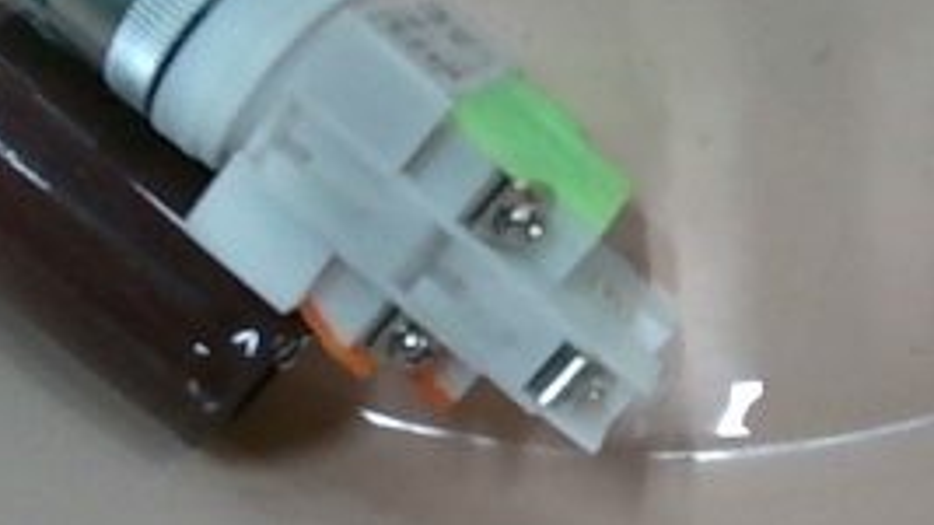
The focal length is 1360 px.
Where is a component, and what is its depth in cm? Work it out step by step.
Position in the image: (404, 194)
Opposite edges: (232, 267), (444, 7)
Size in pixels = √((444 - 232)² + (267 - 7)²) = 335 px
Actual size ≈ 3.7 cm
Distance from the camera = focal length · actual size / size in pixels = 1360 · 3.7 / 335 = 15.0 cm
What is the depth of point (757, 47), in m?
0.158
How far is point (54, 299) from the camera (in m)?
0.143
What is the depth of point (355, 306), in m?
0.150
